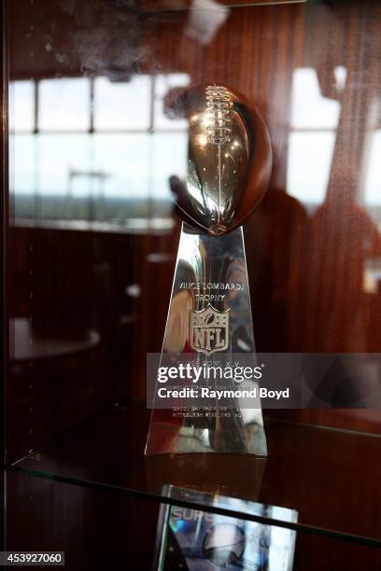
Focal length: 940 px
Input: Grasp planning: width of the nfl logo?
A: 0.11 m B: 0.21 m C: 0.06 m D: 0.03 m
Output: C
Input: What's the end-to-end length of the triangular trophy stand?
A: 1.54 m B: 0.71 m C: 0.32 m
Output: C
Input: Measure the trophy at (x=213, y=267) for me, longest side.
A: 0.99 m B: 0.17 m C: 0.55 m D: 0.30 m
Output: C
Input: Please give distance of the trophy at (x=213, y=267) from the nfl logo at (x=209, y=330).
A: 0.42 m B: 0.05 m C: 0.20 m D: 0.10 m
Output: D
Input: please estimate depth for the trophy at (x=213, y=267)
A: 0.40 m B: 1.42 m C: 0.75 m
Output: B
